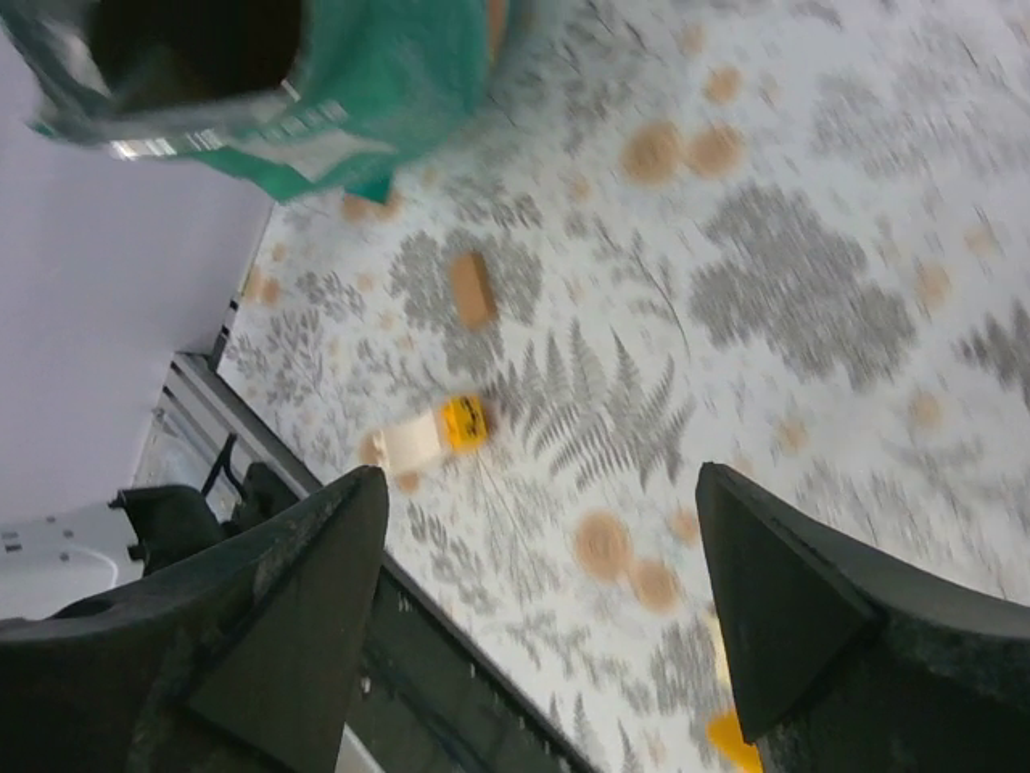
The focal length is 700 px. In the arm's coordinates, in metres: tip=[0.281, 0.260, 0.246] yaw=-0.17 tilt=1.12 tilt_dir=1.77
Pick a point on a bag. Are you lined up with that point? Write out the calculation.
Bag: pixel (189, 57)
Spot straight below the gripper: (843, 478)
Gap right in the picture: about -0.141 m
Gap up in the picture: about 0.146 m
Picture right, in the arm's axes = (cos(yaw), sin(yaw)) = (cos(-0.17), sin(-0.17)) = (0.986, -0.169)
Picture up, in the arm's axes = (-sin(yaw), cos(yaw)) = (0.169, 0.986)
Move = gap right * picture right + gap up * picture up = -0.141 * (0.986, -0.169) + 0.146 * (0.169, 0.986) = (-0.114, 0.168) m
Target = tip + move = (0.281, 0.260) + (-0.114, 0.168) = (0.167, 0.428) m
Length of the move = sqrt((-0.114)^2 + 0.168^2) = 0.203 m
Lined up (within 0.02 m)? 0.203 >= 0.02, so no
